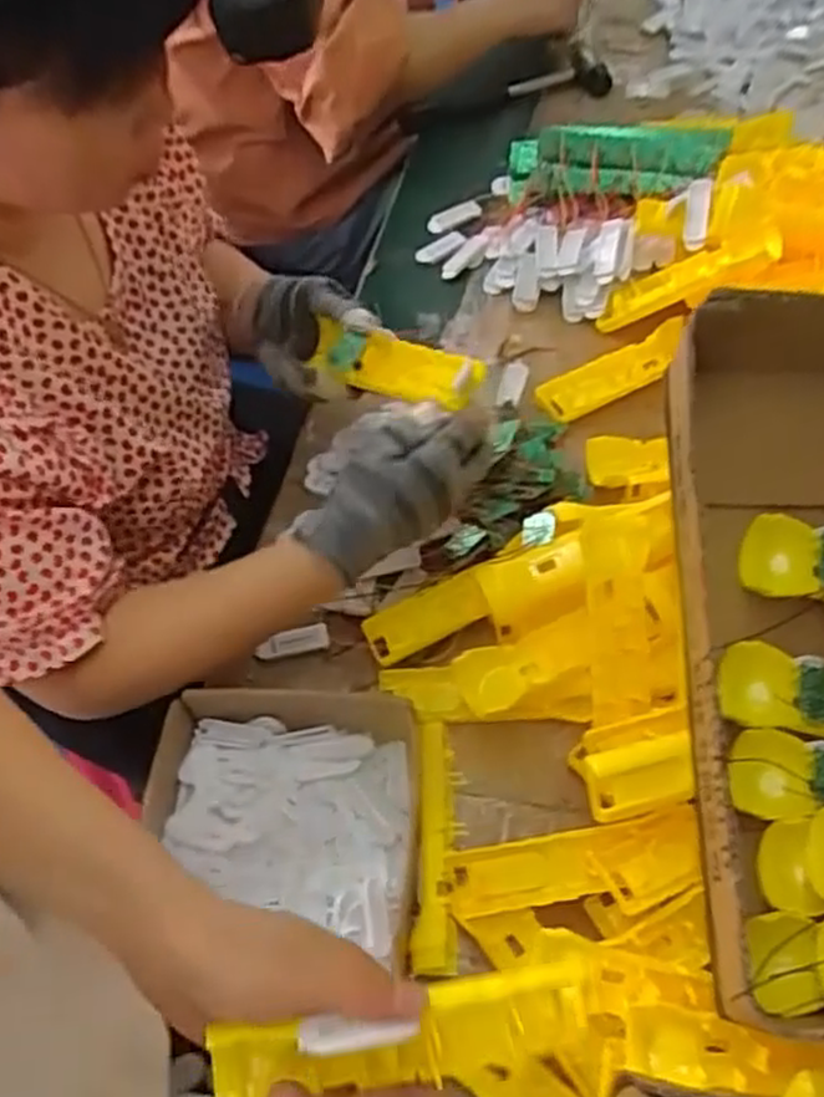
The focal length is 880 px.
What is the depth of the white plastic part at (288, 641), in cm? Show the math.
Opposite edges: (254, 652), (329, 636)
Real size ≈ 6.2 cm
Size in pixels = √((329 - 254)² + (652 - 636)²) = 77 px
Distance from the camera = focal length × real size / size in pixels = 880 × 6.2 / 77 = 70.9 cm
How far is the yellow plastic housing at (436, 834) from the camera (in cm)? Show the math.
Opposite edges: (434, 720), (433, 978)
Real size ≈ 17.6 cm
Size in pixels = √((434 - 433)² + (978 - 720)²) = 258 px
Distance from the camera = focal length × real size / size in pixels = 880 × 17.6 / 258 = 60.0 cm
